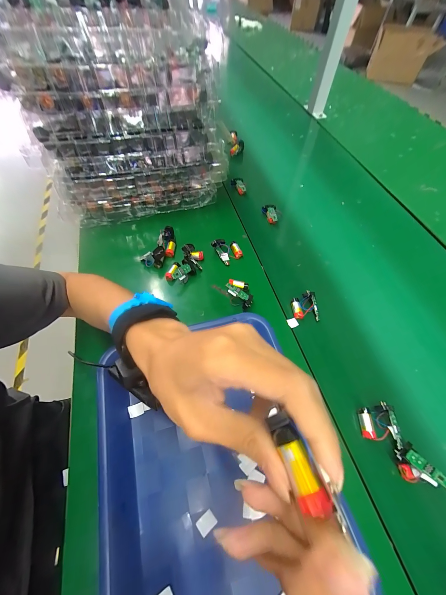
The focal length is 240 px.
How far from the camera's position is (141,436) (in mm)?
304

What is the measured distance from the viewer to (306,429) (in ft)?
0.36

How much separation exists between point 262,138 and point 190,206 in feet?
2.06

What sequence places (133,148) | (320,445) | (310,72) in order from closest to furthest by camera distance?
1. (320,445)
2. (133,148)
3. (310,72)

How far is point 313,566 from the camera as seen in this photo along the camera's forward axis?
0.299ft

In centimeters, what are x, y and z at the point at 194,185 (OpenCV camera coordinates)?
(-6.1, -23.7, 49.8)

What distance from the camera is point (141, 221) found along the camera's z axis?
1.716ft

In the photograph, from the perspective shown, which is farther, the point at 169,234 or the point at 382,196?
the point at 382,196

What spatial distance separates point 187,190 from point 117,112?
169 mm

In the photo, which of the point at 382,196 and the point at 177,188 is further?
the point at 382,196

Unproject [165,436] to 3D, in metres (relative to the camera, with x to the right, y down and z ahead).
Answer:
(-0.075, 0.180, 0.305)

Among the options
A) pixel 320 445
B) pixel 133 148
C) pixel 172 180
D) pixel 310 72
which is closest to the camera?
pixel 320 445

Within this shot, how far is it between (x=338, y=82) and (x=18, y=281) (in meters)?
1.39

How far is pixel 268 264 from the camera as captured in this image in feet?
2.20

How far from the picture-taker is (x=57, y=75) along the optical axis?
0.33 meters

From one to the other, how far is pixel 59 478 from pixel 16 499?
48 millimetres

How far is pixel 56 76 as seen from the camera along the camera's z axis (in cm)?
33.1

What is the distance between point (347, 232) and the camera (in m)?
0.62

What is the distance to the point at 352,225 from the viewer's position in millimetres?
611

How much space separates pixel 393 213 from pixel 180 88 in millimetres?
507

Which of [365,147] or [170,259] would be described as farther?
[365,147]

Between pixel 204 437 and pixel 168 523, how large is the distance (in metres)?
0.22

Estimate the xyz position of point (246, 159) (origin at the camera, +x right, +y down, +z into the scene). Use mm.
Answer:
(104, -602, 1022)
